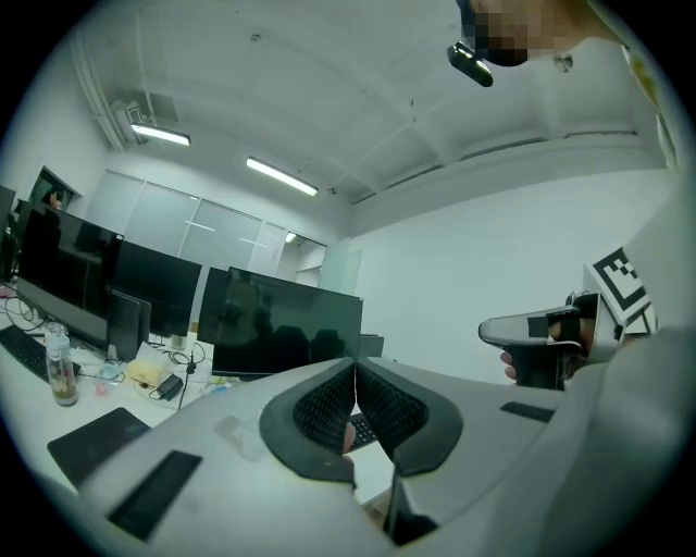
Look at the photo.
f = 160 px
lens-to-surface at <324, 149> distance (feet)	7.4
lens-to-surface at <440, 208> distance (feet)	6.2
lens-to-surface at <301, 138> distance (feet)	6.7
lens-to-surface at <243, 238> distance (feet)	8.1
